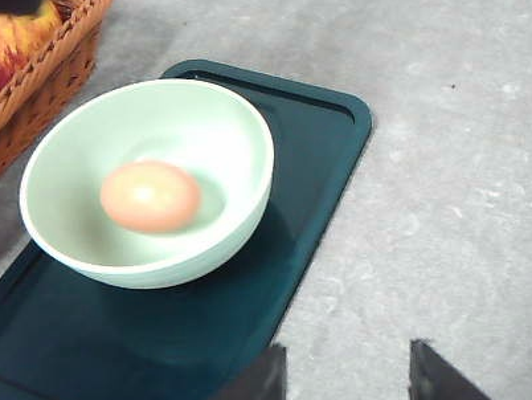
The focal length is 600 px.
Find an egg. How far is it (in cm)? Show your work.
Pixel: (150, 196)
Endpoints: (101, 196), (200, 196)
Apparent size = 200 - 101 = 99 px
Physical size: about 5.4 cm
Distance = focal length * physical size / apparent size = 600 * 5.4 / 99 = 32.7 cm
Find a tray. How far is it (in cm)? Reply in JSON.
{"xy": [307, 188], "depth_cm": 38.5}
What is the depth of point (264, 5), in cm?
50.0
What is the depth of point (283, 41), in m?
0.473
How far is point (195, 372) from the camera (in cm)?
31.7
